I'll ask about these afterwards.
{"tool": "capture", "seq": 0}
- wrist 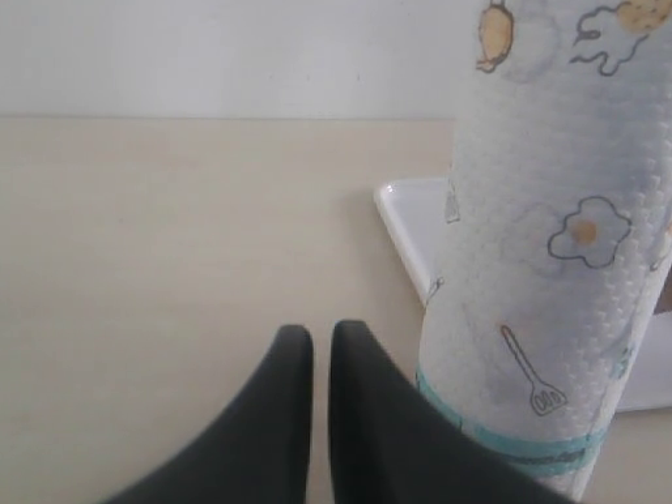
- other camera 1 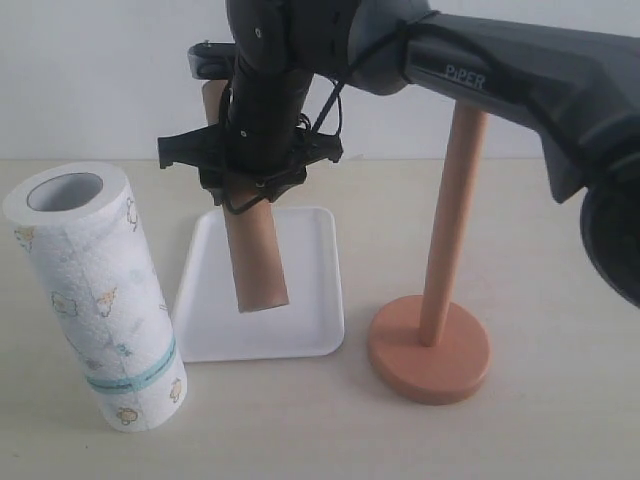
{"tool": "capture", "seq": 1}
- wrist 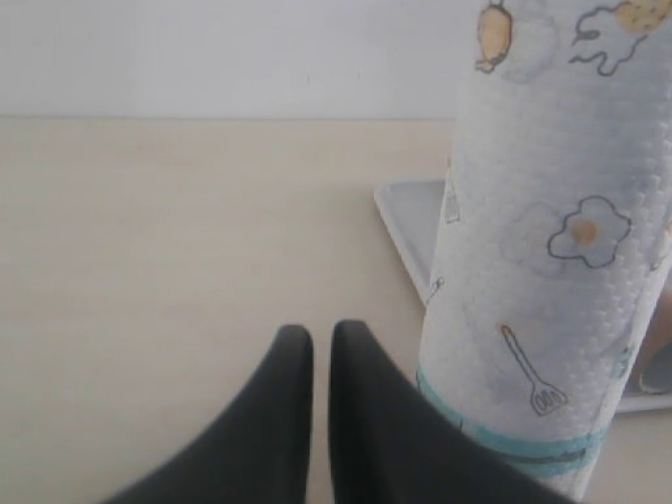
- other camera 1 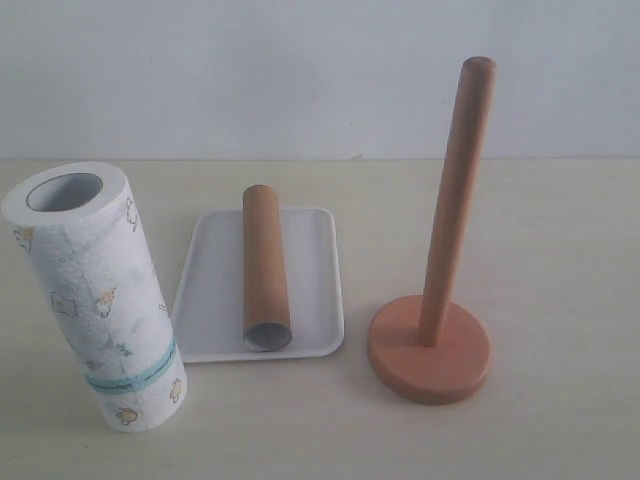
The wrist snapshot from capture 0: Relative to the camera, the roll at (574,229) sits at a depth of 19.5 centimeters.
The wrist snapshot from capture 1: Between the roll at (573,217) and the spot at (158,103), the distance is 52.3 centimeters.
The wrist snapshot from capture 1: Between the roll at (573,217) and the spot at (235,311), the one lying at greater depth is the spot at (235,311).
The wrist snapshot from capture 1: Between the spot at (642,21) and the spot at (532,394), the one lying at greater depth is the spot at (532,394).
